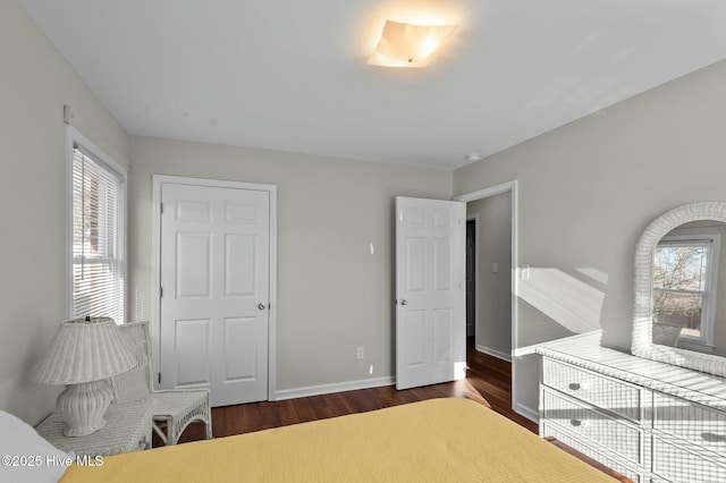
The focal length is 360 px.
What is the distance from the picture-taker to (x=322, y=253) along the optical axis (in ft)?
11.9

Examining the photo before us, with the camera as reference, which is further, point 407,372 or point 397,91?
point 407,372

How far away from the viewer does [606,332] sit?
2434 mm

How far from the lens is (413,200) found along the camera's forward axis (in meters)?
3.81

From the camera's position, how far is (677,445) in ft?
5.75

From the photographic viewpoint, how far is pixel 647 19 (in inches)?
61.9

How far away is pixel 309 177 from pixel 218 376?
2034 millimetres

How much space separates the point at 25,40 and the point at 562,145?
10.6 ft

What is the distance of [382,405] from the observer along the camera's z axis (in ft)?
11.0

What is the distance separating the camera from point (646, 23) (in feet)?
5.23

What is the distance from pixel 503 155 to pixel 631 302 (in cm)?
166

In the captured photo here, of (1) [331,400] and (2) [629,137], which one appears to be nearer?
(2) [629,137]

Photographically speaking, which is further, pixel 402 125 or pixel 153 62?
pixel 402 125

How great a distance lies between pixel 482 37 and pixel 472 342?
4821mm

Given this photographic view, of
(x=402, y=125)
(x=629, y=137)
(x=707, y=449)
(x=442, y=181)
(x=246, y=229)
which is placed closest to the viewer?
(x=707, y=449)

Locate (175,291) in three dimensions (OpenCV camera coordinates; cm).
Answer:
(-164, 44, 314)

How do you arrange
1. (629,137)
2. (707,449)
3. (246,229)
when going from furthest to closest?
1. (246,229)
2. (629,137)
3. (707,449)

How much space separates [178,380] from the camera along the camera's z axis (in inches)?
123

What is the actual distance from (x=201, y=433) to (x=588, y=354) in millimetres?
2804

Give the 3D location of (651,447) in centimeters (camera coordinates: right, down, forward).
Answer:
(149, 106, 186)

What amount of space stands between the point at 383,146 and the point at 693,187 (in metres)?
2.21

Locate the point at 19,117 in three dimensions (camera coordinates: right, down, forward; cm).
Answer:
(-141, -51, 148)

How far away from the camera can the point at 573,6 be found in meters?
1.48
